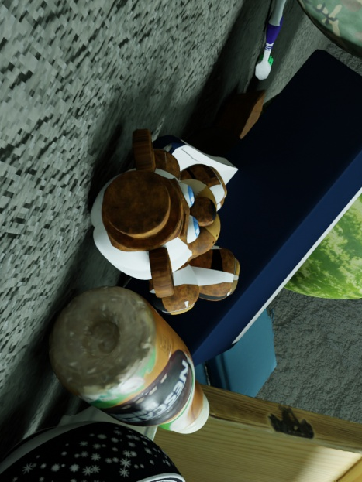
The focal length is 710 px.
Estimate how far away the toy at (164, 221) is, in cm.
34.8
